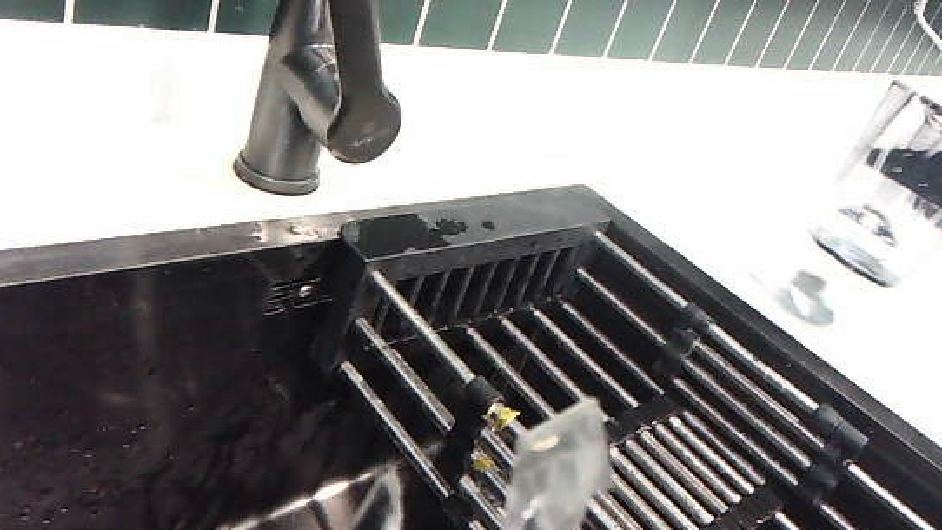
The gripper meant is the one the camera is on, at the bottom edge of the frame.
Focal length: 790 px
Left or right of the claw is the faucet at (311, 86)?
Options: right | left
left
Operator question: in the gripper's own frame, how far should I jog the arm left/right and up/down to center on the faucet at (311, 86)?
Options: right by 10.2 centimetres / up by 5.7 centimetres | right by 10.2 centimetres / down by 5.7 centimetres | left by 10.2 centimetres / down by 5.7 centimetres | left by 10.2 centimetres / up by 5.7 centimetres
left by 10.2 centimetres / down by 5.7 centimetres
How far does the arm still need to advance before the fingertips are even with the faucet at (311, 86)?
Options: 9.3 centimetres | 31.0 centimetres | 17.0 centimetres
31.0 centimetres
